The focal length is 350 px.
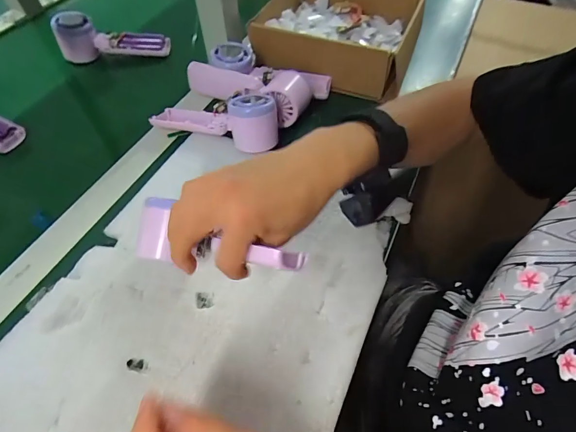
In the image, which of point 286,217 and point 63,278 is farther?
point 63,278

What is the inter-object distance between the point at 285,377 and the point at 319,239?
13.2 centimetres

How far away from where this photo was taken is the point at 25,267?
0.355 metres

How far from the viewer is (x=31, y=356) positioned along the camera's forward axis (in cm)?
29.6

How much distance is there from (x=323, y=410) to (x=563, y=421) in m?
0.154

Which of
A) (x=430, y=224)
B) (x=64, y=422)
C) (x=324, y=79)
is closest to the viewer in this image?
(x=64, y=422)

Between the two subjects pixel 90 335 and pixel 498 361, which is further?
pixel 90 335

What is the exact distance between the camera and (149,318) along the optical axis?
31.8cm

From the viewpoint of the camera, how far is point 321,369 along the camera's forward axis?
0.957ft

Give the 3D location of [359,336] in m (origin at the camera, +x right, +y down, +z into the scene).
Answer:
(0.062, 0.104, 0.306)

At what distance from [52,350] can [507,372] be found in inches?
14.03

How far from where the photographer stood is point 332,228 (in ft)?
1.178

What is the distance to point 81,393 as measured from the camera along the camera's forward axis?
282mm

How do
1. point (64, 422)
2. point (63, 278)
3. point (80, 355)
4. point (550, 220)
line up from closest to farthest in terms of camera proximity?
point (550, 220), point (64, 422), point (80, 355), point (63, 278)

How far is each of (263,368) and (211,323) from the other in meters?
0.061

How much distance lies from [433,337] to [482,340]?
3.98 inches

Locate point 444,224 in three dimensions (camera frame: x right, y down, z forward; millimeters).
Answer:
(366, 21, 827)

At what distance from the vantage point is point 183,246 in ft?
0.827

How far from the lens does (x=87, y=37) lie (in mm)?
526

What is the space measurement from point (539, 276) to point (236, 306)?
24.0 cm

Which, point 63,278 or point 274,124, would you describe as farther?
point 274,124

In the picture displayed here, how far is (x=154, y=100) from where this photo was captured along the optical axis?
640mm

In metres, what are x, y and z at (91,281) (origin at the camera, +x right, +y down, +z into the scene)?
(-0.185, 0.062, 0.333)
